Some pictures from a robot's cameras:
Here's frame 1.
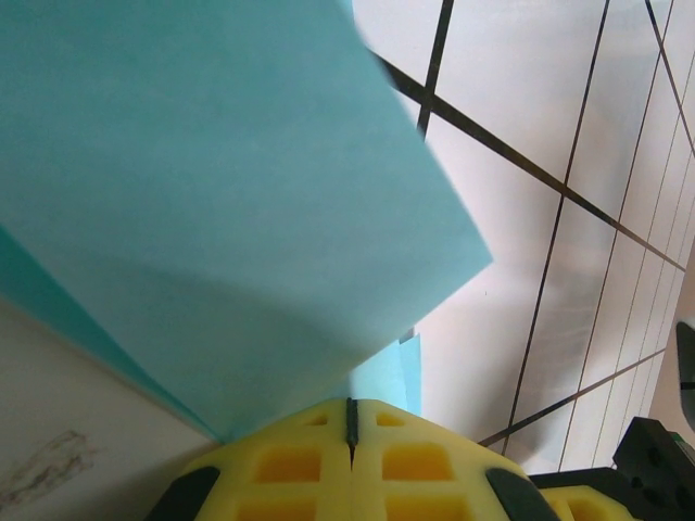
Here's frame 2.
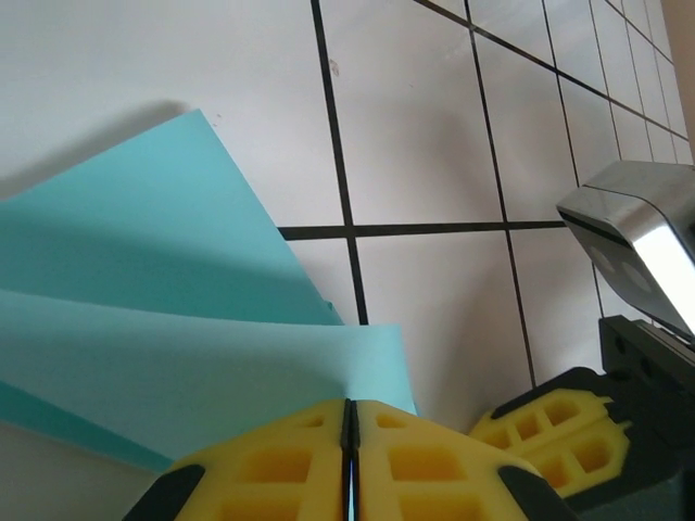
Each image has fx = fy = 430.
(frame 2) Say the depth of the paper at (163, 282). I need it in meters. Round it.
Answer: 0.10
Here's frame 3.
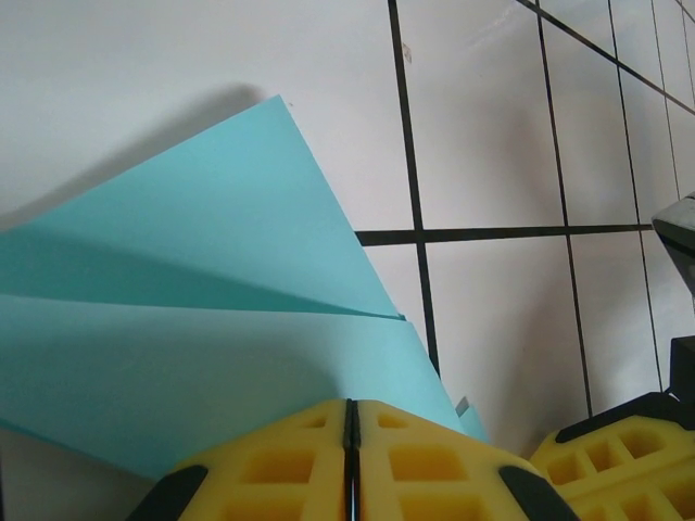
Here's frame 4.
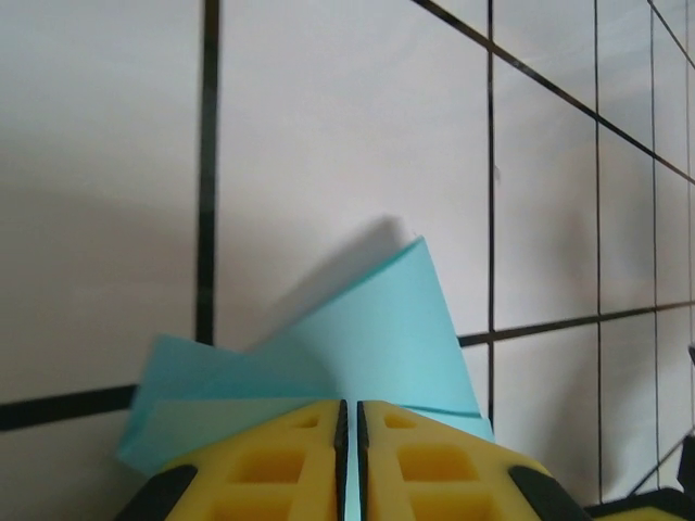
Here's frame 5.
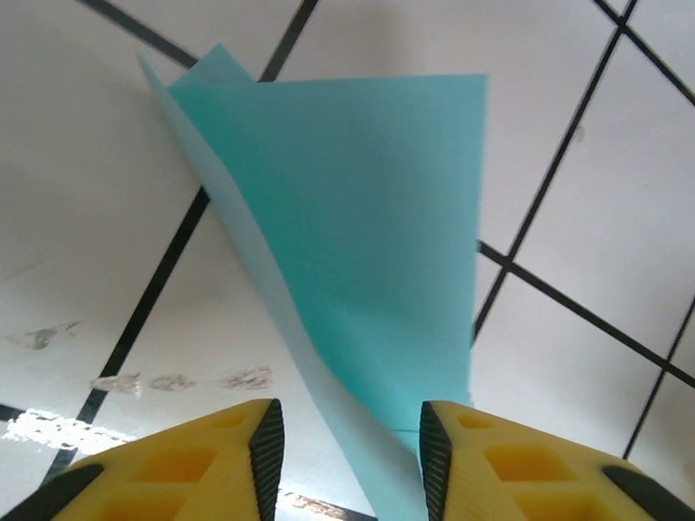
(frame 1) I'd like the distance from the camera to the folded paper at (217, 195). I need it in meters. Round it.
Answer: 0.06
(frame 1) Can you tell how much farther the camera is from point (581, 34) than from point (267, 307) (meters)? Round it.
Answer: 0.08
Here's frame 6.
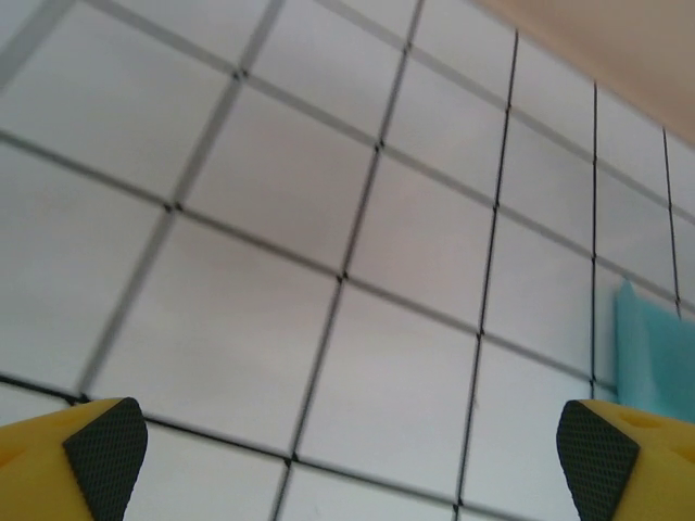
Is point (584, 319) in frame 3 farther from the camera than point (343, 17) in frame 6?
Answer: No.
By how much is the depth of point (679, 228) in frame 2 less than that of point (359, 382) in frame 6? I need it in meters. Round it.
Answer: 0.14
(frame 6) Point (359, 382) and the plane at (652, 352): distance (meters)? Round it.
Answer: 0.24
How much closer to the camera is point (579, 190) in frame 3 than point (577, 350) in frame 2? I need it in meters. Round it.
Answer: 0.03
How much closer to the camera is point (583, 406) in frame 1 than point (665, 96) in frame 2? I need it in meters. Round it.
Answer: 0.22
